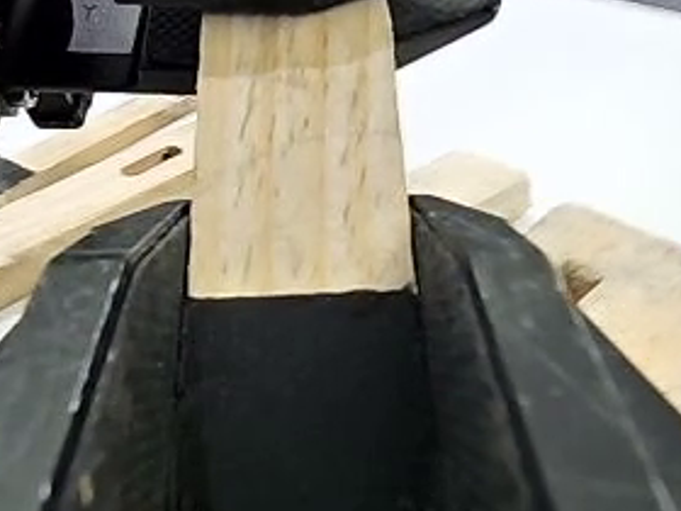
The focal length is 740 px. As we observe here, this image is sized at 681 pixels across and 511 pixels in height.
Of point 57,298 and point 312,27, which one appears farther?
point 312,27

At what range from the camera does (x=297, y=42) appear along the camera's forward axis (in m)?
0.096

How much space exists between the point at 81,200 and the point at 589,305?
0.624 ft

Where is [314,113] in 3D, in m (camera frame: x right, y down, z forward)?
(-0.003, -0.019, 0.097)

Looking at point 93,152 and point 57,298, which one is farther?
point 93,152

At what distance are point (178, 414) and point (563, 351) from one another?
42 millimetres

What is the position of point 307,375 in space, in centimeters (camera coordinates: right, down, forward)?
(-0.4, 1.3, 8.5)

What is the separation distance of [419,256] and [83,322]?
40 millimetres

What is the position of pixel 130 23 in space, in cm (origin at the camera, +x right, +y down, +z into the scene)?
(-4.1, -4.5, 13.9)

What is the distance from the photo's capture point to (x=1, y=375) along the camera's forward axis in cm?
6.1

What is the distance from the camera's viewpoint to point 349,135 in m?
0.096

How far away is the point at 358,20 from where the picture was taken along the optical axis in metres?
0.097

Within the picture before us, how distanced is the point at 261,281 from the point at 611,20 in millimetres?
434

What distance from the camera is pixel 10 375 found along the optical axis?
61 mm

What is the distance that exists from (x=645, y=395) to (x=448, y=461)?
0.90 inches

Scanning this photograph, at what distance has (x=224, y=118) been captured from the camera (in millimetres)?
97

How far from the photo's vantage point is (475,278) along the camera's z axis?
7.2 cm

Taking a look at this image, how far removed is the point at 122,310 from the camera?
6.7 centimetres

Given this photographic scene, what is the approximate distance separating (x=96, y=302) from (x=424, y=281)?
0.037 m

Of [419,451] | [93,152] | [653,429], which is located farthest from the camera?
[93,152]

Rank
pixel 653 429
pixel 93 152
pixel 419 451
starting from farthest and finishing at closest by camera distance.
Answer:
pixel 93 152 > pixel 419 451 > pixel 653 429

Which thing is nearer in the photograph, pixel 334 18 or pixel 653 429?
pixel 653 429

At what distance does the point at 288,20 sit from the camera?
0.317ft
